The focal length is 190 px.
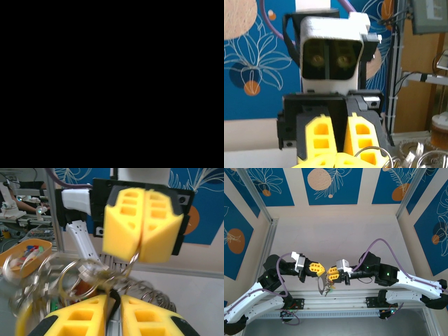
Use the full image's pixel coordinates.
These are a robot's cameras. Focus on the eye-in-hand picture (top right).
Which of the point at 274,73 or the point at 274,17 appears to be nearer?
the point at 274,17

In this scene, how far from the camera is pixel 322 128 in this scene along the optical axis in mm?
142

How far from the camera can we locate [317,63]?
0.14 metres

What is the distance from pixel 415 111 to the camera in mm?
1090

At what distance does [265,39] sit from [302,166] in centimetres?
69.1

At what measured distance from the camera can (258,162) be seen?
69.8 centimetres

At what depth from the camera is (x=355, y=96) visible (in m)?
0.17

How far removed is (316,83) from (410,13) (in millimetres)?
463

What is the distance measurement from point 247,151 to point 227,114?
0.559 ft

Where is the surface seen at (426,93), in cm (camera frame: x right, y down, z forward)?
(50.2, 5.3, 106.5)

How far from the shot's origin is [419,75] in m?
0.73

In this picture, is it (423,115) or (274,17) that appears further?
(423,115)

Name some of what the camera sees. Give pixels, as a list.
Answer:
- keyring [374, 147]

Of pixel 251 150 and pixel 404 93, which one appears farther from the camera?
pixel 404 93

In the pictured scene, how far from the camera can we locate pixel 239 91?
2.401ft

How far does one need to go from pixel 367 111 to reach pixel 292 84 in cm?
62.6

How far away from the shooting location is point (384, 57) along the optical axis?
769mm

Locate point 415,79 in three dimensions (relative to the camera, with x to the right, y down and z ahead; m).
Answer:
(0.307, -0.019, 0.742)
